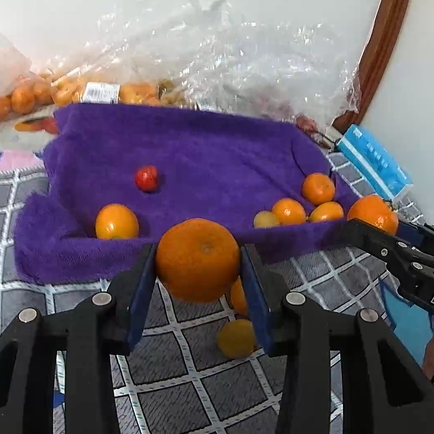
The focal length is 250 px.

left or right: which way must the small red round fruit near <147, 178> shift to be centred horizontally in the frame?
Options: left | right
right
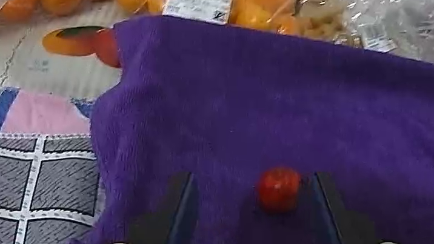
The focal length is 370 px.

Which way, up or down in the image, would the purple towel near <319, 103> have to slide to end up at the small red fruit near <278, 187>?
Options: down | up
down
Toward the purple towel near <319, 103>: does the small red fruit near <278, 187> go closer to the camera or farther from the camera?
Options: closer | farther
farther
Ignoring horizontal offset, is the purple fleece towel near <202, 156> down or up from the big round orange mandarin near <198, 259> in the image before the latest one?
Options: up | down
up
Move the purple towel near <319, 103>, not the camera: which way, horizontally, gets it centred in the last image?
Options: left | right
left
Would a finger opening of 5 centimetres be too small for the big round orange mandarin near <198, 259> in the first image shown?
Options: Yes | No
No
